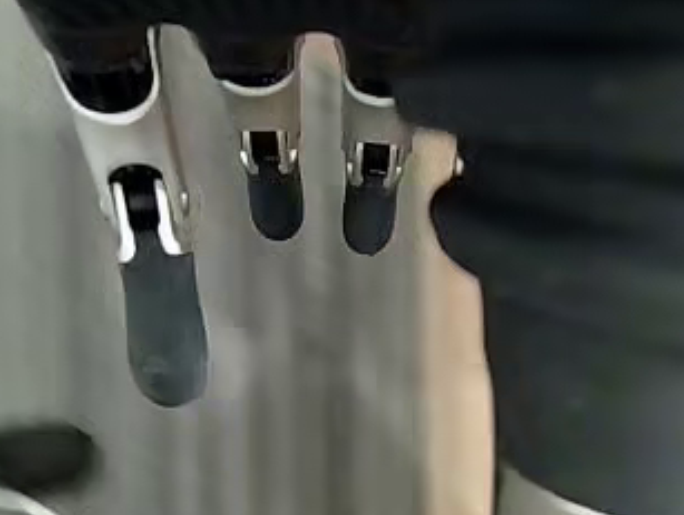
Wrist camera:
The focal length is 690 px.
In this photo, of the spot at (475,498) and the spot at (504,322), the more distant one is the spot at (475,498).
From where the picture was taken, the spot at (533,74) is about 2.2 inches away.
The z-distance from the camera to the spot at (281,32) is 3.7 inches.
The camera sees the spot at (237,92) at a depth of 6.2 inches.
